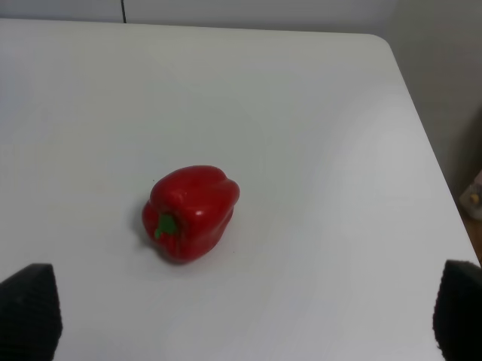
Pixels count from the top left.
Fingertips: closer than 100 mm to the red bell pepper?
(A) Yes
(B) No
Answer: (B) No
